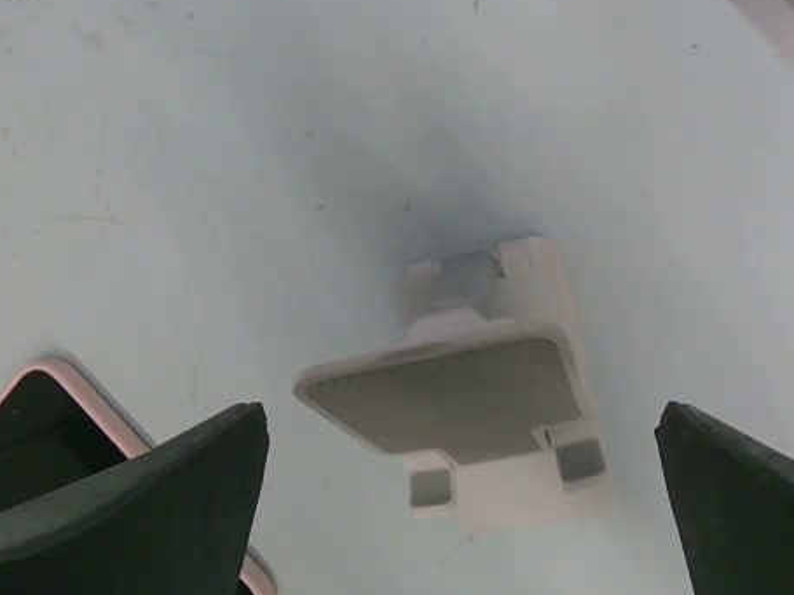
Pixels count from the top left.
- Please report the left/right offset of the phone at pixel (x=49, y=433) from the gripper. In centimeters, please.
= left: 17.9
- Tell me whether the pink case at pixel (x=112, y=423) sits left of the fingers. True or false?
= true
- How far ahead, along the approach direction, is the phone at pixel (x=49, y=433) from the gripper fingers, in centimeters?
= 7.2
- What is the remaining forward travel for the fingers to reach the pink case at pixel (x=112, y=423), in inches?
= 2.9
